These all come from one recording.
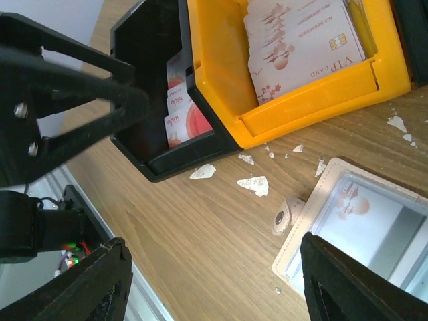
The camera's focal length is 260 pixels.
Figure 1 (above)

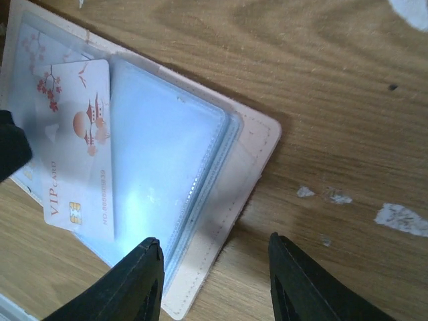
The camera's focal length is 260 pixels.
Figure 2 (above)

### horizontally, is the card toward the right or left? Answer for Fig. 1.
Right

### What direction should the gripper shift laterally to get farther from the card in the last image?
Right

